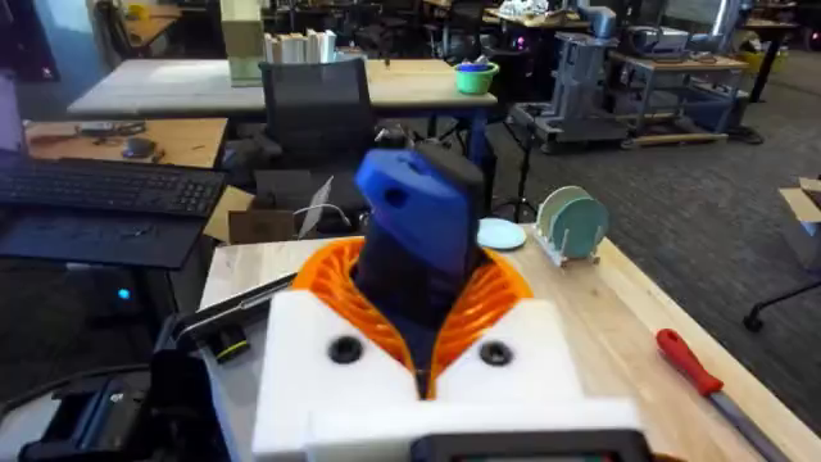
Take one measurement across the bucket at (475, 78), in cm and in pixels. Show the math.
Physical size ≈ 14.6 cm
Edge pixels: (457, 78), (491, 78)
Size in the image = 491 − 457 = 34 px
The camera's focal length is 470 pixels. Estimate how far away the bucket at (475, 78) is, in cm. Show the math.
Depth = focal length × physical size / size in the image = 470 × 14.6 / 34 = 201.8 cm
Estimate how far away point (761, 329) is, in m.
2.006
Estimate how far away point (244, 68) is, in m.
2.351
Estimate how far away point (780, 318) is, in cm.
207.2
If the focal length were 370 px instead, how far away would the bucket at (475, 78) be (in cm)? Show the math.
Depth = focal length × physical size / size in the image = 370 × 14.6 / 34 = 158.9 cm
